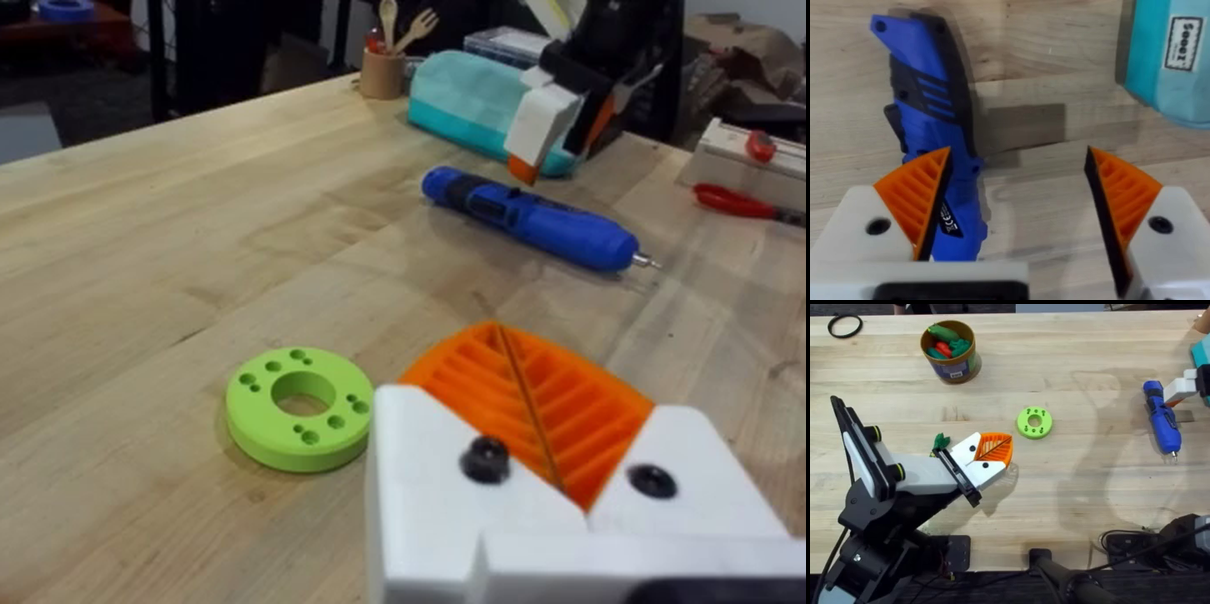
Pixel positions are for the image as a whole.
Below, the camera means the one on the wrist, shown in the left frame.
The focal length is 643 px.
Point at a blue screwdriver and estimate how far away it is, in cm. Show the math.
Location: (534, 220)
Edges: (423, 180), (635, 258)
Size in pixels = √((635 − 423)² + (258 − 180)²) = 226 px
Actual size ≈ 19.6 cm
Distance = focal length × actual size / size in pixels = 643 × 19.6 / 226 = 55.8 cm
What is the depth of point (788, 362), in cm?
47.5
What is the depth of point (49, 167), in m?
0.58
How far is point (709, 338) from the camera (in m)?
0.49
